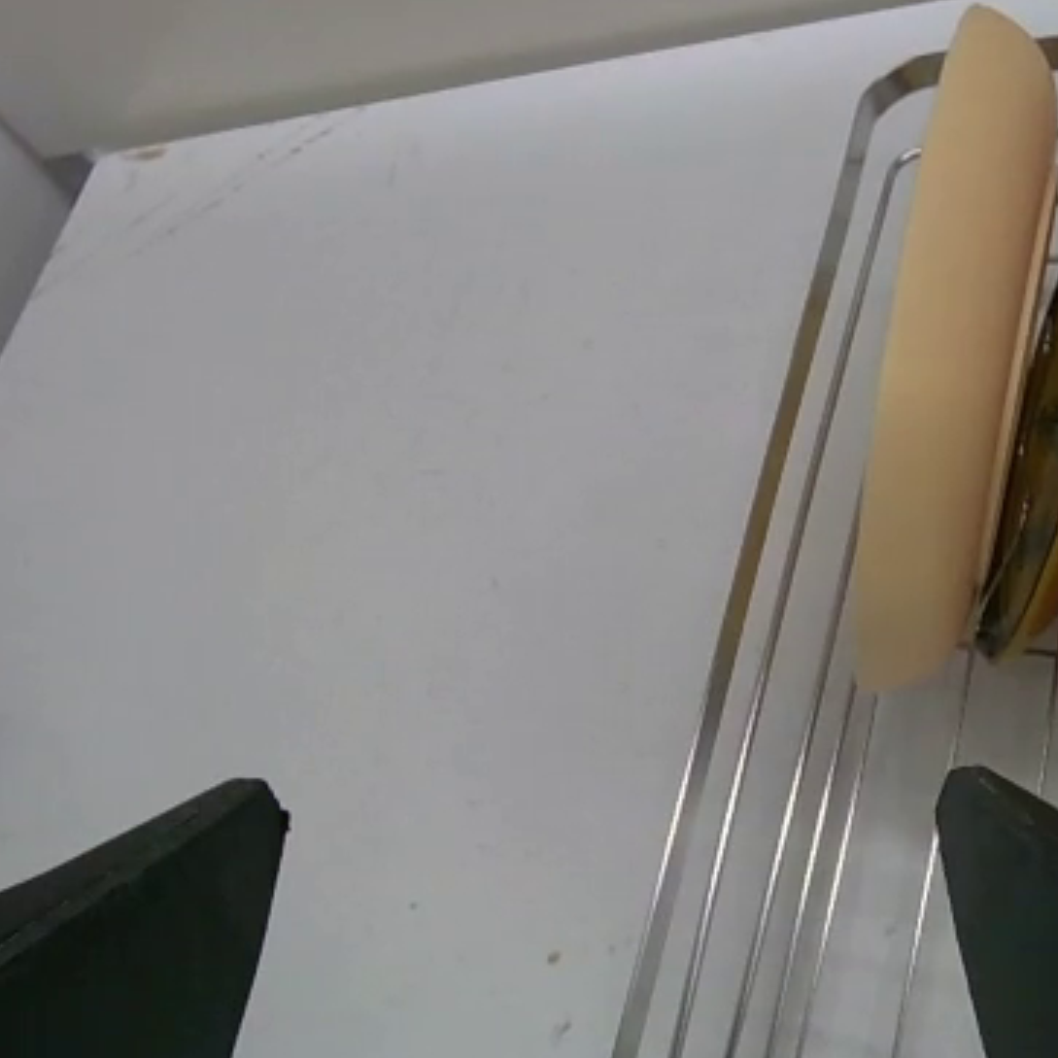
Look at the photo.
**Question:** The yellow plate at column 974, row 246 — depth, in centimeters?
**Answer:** 26.0 centimeters

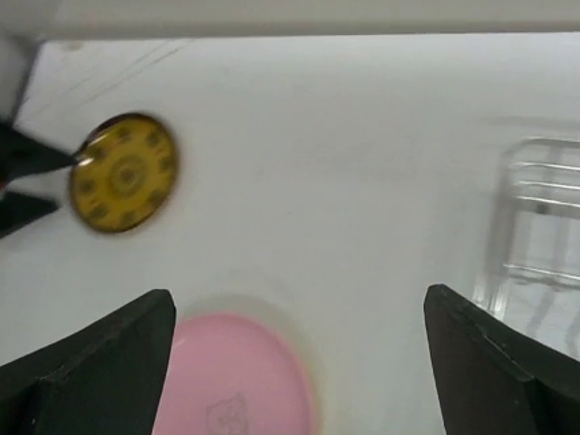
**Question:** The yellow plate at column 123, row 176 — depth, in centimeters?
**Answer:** 62.8 centimeters

